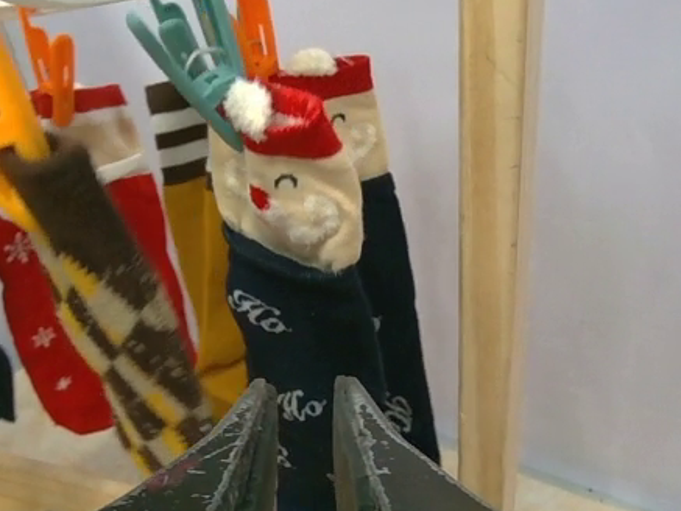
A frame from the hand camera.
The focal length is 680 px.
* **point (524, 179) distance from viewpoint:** 0.19 m.
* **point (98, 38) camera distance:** 0.63 m.
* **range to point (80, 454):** 0.66 m.
